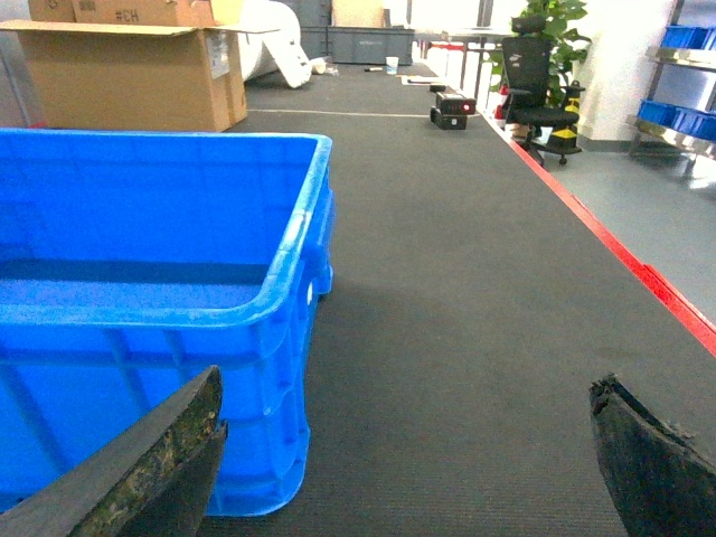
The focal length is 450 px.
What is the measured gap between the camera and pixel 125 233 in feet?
1.703

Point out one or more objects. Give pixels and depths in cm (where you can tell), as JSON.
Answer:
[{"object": "office chair", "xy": [543, 78]}, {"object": "box", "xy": [147, 201], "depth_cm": 49.8}]

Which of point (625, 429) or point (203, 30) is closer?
point (625, 429)

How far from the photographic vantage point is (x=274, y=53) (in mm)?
1712

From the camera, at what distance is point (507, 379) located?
0.410 meters

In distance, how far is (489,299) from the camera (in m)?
0.526

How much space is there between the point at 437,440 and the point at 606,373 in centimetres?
18.6

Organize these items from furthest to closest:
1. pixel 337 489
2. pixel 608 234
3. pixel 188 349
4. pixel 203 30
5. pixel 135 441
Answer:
pixel 203 30
pixel 608 234
pixel 337 489
pixel 188 349
pixel 135 441

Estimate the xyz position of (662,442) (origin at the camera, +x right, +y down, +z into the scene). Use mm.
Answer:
(51, 29, 77)

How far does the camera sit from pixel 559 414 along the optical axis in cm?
37.6

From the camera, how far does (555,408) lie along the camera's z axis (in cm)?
38.1

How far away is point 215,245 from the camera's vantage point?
52.5 cm

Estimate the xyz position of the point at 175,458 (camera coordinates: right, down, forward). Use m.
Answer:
(-0.034, 0.032, 0.078)

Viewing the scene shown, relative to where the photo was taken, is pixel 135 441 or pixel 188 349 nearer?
pixel 135 441

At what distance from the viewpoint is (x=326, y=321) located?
1.575 feet

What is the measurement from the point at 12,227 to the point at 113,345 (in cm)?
43.2

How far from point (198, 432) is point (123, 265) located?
0.519m

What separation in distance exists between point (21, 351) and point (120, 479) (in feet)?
0.661
